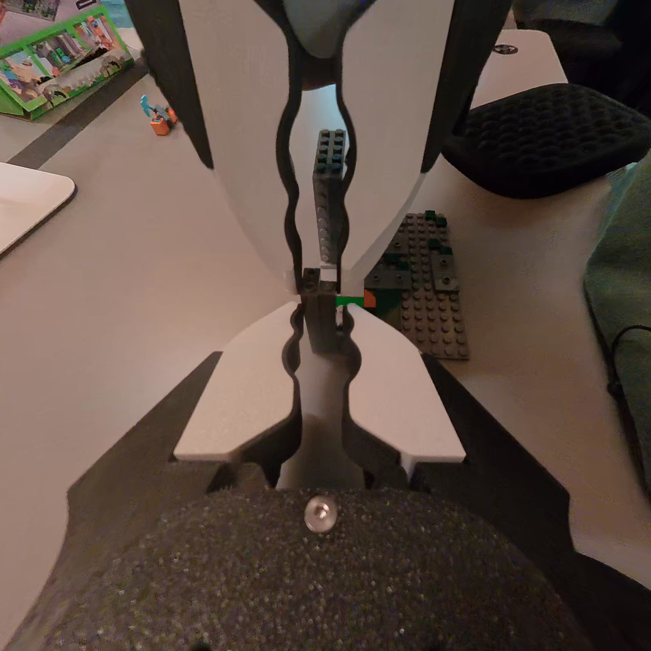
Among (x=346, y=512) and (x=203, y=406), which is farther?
(x=203, y=406)

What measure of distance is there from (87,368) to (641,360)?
315 mm

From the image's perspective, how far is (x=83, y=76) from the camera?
0.38 metres

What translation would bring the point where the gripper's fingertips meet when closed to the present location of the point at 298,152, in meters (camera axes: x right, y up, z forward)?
(-0.027, 0.173, 0.144)

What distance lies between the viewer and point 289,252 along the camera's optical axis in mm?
103

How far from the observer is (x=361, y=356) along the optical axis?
9.3 cm

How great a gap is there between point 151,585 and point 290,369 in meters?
0.07

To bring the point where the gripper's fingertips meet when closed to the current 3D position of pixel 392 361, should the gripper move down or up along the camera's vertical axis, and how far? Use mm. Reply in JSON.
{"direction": "down", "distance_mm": 21}

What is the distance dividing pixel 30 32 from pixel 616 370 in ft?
2.17

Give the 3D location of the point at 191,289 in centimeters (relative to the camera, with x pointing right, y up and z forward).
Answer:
(-10.2, 2.7, 20.6)

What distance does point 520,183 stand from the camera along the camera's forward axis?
0.23 m

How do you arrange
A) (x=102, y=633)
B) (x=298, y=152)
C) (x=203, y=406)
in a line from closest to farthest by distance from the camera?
(x=102, y=633) < (x=203, y=406) < (x=298, y=152)

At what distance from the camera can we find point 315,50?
0.09 metres

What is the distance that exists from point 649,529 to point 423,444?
5.99 inches

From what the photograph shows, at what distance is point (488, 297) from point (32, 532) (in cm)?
29.1

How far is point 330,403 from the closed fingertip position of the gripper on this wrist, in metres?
0.06

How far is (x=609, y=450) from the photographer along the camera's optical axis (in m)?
0.14

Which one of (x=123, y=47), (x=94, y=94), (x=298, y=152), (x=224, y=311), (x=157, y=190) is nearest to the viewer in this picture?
(x=224, y=311)

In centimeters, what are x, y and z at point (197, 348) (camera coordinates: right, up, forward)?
(-8.5, -1.5, 18.2)

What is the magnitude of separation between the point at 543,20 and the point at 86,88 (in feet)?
2.98

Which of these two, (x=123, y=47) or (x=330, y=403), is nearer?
(x=330, y=403)

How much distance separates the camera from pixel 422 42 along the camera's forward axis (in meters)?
0.07

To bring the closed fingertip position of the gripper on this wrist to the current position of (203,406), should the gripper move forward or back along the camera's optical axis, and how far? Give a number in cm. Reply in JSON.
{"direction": "back", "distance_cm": 7.0}

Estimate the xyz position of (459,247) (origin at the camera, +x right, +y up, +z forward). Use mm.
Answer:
(104, 61, 213)

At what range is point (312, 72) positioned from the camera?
100 millimetres

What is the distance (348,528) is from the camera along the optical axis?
4.7cm

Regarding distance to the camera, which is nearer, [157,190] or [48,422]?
[48,422]
